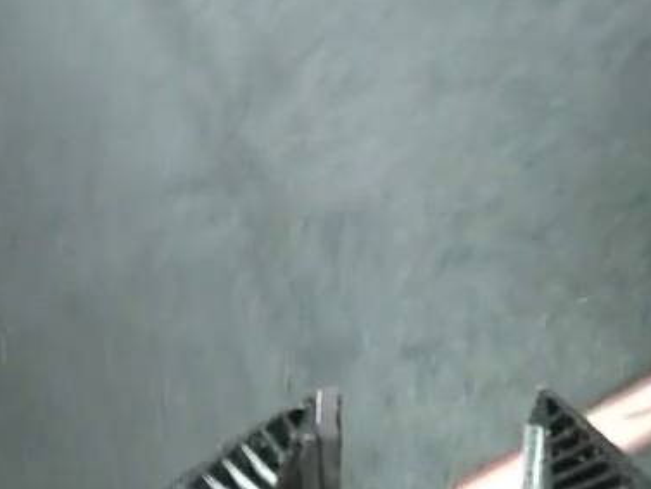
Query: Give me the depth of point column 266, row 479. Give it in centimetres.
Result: About 10.5 centimetres
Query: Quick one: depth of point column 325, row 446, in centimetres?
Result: About 12.2 centimetres
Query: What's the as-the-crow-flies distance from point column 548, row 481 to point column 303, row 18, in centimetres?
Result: About 12.8 centimetres
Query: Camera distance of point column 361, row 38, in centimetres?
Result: About 18.0 centimetres
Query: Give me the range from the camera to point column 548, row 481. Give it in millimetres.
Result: About 103 millimetres
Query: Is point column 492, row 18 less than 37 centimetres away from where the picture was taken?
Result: Yes
